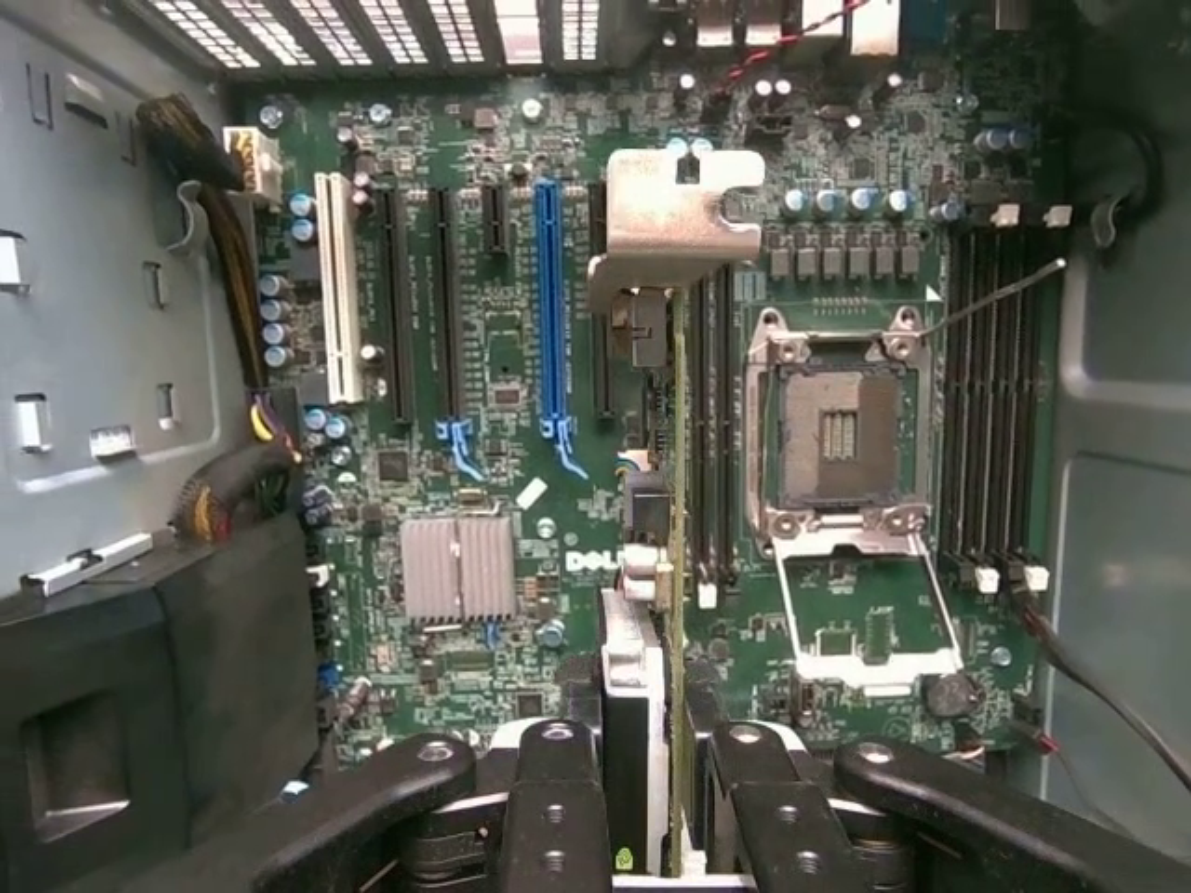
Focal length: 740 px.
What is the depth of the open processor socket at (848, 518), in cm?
28.1
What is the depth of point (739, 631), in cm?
31.1
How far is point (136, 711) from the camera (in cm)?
18.2
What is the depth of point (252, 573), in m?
0.235
